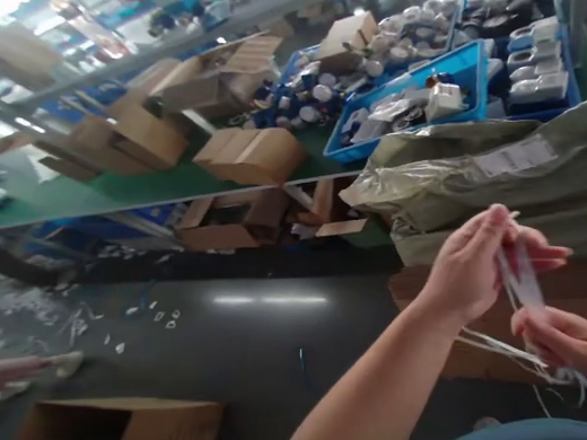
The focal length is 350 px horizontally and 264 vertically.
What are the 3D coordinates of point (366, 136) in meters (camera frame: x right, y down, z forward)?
(0.244, -0.369, 1.223)

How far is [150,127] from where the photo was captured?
2226mm

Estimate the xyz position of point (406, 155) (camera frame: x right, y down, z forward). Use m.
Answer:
(0.331, -0.258, 1.049)

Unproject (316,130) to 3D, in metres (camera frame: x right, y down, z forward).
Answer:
(0.110, -0.497, 1.626)

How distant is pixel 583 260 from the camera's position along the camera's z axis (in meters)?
0.829

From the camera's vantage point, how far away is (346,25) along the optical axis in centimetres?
168.6

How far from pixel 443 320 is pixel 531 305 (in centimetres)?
9.6

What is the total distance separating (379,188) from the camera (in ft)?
2.699

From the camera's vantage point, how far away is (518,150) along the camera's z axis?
0.795 metres

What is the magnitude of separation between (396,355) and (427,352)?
0.095ft

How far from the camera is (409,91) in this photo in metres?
1.175

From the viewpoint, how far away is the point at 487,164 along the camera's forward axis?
0.822 m

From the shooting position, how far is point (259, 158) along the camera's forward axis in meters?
1.427

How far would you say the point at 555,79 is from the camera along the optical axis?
89.0cm
